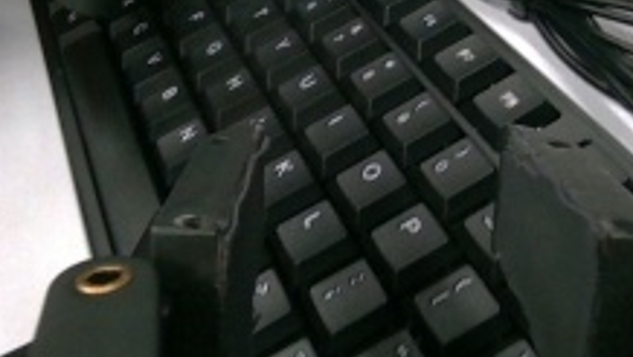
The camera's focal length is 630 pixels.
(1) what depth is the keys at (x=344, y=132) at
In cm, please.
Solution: roughly 16.8 centimetres
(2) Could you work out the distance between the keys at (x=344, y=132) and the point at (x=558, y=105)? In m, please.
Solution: roughly 0.055 metres
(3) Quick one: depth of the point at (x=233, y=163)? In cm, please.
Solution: roughly 8.9 centimetres
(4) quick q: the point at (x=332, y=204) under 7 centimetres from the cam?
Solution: nope
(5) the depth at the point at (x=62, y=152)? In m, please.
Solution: roughly 0.219 metres
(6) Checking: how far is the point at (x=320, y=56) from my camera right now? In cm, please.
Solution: roughly 19.3 centimetres
